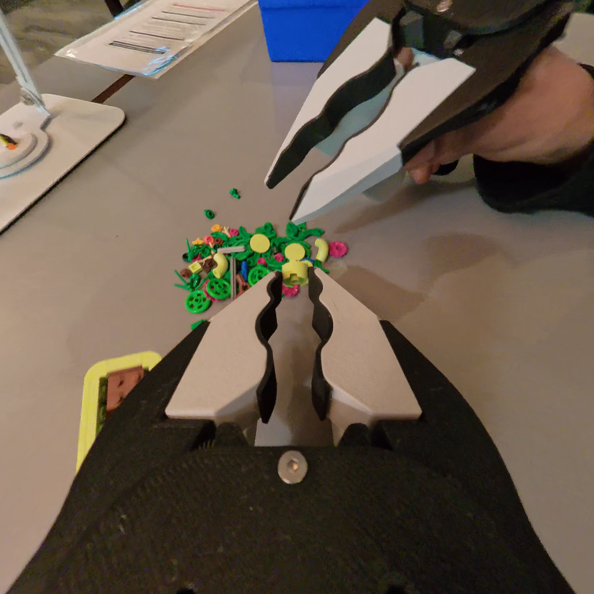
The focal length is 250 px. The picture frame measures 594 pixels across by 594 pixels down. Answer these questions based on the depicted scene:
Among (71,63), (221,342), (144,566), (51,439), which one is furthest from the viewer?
(71,63)

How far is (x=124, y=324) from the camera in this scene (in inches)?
7.30

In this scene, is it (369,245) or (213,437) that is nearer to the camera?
(213,437)

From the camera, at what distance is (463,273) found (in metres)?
0.188

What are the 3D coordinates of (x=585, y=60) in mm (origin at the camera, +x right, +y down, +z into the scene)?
(351, -288, 303)

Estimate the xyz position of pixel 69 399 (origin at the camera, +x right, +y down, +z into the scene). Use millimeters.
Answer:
(-149, 67, 163)

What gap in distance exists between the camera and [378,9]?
0.132 m

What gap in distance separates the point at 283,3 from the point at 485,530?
455mm

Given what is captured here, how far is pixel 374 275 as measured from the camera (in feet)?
0.631

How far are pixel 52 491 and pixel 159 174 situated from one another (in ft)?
0.864

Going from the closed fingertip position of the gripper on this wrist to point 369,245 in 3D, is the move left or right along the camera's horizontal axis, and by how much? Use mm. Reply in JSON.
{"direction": "right", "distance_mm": 60}

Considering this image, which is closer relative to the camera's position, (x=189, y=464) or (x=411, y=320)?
(x=189, y=464)

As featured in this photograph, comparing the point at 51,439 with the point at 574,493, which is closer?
the point at 574,493

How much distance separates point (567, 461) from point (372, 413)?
0.517 ft

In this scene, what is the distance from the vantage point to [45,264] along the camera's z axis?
214 mm

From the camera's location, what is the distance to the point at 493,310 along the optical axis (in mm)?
175

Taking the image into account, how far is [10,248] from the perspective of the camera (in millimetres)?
223

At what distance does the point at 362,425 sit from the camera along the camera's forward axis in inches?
2.38

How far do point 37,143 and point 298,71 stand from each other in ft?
1.057

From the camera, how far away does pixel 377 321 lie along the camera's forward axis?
0.095 meters

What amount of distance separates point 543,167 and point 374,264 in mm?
148

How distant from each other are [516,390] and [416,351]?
12.3 centimetres

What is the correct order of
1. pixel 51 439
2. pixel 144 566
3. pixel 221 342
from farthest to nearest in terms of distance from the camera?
pixel 51 439 > pixel 221 342 > pixel 144 566

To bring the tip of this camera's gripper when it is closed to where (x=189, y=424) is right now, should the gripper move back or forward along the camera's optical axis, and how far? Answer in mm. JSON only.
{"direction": "back", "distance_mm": 91}

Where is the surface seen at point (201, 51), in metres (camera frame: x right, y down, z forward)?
(-0.142, -0.366, 0.372)

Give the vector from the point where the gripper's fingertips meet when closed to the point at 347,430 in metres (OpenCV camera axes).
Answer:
(0.012, 0.046, -0.093)

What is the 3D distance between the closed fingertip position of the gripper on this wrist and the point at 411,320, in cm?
8.9
